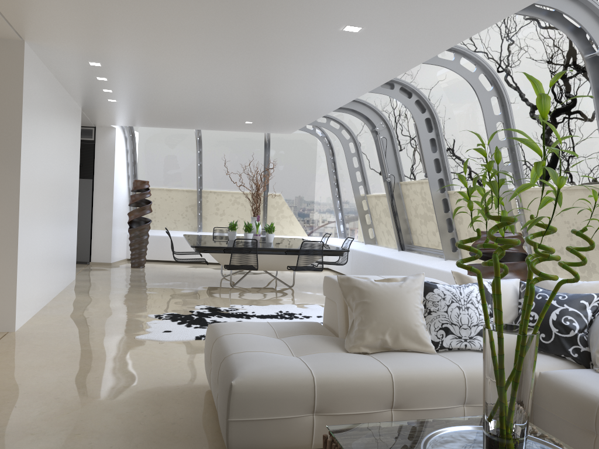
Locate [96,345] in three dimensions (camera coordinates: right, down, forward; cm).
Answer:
(-189, 113, 485)

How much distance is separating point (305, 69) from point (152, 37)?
1.67 m

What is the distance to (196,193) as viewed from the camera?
1213 centimetres

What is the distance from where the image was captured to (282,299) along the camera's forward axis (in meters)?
7.86

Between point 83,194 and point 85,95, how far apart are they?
3728mm

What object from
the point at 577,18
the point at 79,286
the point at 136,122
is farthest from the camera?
the point at 136,122

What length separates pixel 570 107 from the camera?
509 centimetres

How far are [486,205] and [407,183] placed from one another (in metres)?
6.52

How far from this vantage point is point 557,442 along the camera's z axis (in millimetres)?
2192

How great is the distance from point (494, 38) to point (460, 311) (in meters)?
3.27

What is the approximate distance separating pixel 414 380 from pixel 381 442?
88cm

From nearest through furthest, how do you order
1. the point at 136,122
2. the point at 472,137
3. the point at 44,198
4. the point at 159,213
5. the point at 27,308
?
the point at 27,308 → the point at 44,198 → the point at 472,137 → the point at 136,122 → the point at 159,213

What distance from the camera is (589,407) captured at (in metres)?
2.73

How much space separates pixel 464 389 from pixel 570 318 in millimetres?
934

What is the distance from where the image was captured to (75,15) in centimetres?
436

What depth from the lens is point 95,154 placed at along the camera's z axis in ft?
35.7

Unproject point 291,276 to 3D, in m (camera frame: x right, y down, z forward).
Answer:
(-0.17, 1.06, 10.61)

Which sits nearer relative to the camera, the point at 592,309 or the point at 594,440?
the point at 594,440

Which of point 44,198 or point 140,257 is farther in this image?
point 140,257

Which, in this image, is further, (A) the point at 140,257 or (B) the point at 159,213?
(B) the point at 159,213

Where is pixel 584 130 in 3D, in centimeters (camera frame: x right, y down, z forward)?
(275, -91, 500)

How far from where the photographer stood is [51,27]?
15.4 ft

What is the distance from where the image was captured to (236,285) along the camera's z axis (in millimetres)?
9061
